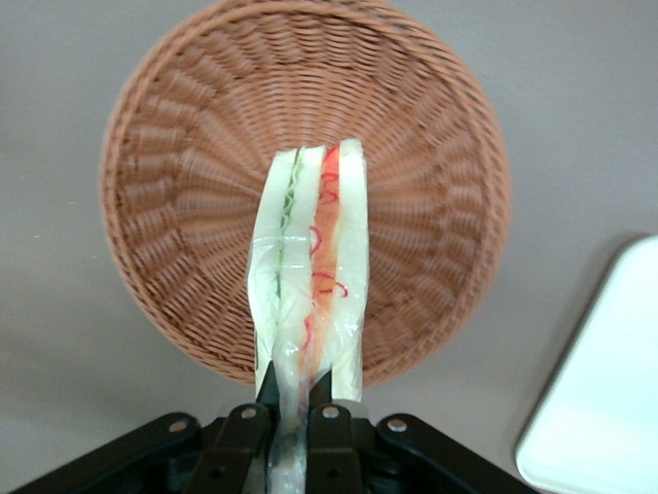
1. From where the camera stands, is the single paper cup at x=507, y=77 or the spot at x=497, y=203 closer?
I don't see the single paper cup anywhere in the frame.
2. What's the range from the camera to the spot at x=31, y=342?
15.2 inches
